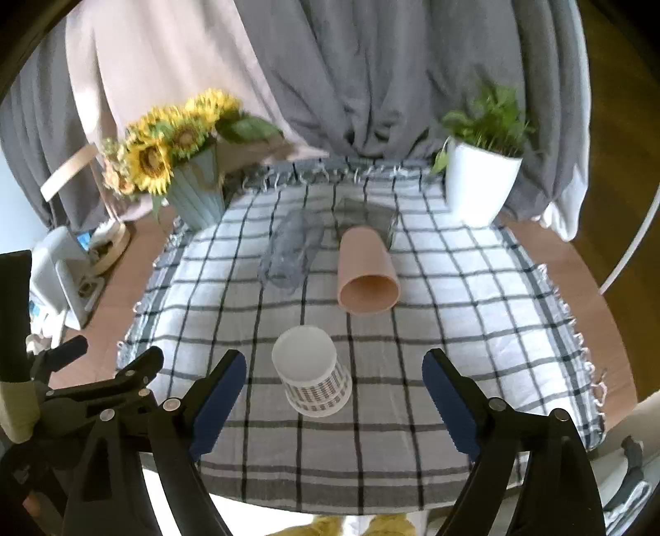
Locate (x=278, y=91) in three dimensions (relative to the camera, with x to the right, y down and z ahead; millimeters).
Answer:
(-123, -434, 448)

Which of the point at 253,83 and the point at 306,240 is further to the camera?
the point at 253,83

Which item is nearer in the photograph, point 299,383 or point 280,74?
point 299,383

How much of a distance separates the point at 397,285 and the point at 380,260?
0.035 m

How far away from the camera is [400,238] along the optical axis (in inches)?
16.03

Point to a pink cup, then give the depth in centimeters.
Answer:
(365, 273), 26.9 centimeters

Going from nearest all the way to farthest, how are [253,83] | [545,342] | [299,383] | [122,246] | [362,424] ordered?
[299,383] < [362,424] < [545,342] < [253,83] < [122,246]

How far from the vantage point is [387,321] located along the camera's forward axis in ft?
1.017

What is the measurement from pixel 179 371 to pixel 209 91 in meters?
0.483

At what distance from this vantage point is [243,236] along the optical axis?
1.447ft

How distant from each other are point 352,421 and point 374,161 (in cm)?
51.1

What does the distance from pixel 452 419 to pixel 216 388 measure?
0.292 ft

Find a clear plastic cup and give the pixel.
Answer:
(294,247)

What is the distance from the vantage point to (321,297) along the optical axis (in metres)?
0.341

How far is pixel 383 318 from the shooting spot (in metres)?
0.312

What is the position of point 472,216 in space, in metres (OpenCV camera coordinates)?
(0.257, -0.122, 0.406)

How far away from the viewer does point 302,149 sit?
552 millimetres

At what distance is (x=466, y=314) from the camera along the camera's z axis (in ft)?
0.995

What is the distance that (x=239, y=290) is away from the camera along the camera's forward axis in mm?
360

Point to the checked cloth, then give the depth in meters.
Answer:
[454, 330], 0.291 meters

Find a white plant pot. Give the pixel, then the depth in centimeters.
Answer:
(480, 181), 34.3 centimeters

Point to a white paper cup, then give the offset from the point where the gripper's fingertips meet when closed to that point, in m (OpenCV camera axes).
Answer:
(312, 376), offset (-0.017, 0.035, 0.055)
